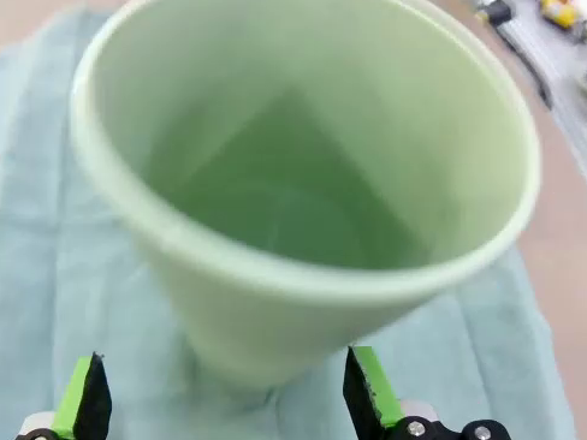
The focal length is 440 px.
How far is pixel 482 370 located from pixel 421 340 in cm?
4.2

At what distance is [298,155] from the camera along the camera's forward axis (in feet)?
0.465

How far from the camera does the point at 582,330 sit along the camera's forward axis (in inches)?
9.90

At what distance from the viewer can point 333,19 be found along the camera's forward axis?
10.9 cm

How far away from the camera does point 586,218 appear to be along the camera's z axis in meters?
0.306

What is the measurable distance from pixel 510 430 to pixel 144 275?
0.221 metres

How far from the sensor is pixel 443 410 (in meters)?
0.207

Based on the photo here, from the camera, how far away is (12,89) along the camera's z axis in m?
0.279

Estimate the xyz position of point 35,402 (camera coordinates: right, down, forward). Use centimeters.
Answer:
(-12.4, 8.8, 17.2)

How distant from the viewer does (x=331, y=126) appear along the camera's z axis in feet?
0.432

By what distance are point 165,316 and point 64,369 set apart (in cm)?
5.9

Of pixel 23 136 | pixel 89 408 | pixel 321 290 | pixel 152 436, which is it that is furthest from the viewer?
pixel 23 136

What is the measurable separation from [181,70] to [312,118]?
4.3cm

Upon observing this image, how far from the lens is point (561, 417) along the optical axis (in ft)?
0.710

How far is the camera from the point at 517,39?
73.2cm

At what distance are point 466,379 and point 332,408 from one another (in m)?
0.078

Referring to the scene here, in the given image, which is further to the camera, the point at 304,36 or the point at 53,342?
the point at 53,342

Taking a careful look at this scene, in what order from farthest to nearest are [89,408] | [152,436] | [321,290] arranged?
[152,436]
[89,408]
[321,290]

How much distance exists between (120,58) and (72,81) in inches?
9.13

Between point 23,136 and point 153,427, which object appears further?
point 23,136

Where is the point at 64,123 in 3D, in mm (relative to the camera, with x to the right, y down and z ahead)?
(-152, -67, 259)

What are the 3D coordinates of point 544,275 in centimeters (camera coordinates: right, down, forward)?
(17.5, 3.7, 26.9)

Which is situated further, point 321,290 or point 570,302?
point 570,302
